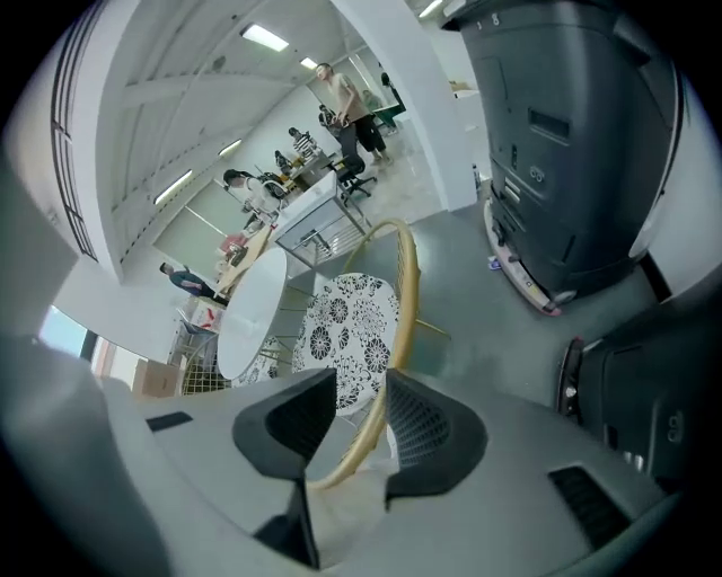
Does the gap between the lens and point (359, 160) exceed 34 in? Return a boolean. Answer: True
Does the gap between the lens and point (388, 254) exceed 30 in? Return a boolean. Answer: True
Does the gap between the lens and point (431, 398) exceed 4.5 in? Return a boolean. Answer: False
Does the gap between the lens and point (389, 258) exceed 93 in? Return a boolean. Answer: False
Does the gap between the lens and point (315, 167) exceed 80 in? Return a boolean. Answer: True
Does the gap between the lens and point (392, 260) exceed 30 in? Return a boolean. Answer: True
